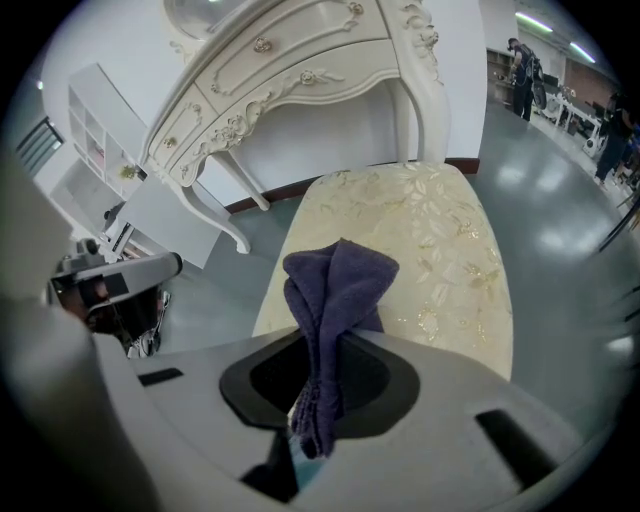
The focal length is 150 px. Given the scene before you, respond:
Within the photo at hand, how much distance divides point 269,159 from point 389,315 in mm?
1005

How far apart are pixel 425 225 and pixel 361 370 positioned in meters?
0.136

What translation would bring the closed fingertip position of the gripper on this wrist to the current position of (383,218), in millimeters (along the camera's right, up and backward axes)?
(72, 87, -46)

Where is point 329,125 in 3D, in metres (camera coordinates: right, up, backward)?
(0.035, 0.610, -0.606)

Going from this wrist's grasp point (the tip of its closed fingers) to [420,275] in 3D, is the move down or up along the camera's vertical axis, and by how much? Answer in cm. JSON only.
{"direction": "up", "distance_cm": 3.2}

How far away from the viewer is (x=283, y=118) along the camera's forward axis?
0.592 meters

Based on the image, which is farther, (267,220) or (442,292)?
(267,220)

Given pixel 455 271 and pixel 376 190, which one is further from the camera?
pixel 376 190

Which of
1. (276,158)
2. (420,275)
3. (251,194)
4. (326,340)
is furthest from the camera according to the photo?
(251,194)

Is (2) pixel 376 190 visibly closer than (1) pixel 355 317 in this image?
No

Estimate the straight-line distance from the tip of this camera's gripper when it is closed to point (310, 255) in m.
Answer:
0.050

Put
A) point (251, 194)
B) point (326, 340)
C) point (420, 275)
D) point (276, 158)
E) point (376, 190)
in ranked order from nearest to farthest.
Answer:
point (326, 340) → point (420, 275) → point (376, 190) → point (276, 158) → point (251, 194)

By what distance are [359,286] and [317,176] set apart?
92.7 centimetres

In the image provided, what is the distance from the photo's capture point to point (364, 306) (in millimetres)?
93

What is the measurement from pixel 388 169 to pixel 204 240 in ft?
4.558

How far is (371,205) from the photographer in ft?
0.549

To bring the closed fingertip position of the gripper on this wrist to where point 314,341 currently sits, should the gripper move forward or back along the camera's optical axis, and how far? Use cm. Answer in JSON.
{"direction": "back", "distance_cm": 2.0}

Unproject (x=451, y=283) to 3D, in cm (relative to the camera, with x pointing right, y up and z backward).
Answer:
(10.4, -2.7, -9.8)

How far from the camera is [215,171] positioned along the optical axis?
0.914 meters

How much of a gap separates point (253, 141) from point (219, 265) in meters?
0.883

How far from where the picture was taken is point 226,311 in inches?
30.44

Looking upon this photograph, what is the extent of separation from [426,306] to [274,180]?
3.542 ft

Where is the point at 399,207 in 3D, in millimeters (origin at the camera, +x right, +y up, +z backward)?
(85, 48, -152)

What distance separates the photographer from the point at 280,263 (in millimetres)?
179

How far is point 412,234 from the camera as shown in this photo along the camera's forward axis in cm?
13.1

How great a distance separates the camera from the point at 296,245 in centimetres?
17.9

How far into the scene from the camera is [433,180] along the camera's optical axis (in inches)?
6.06
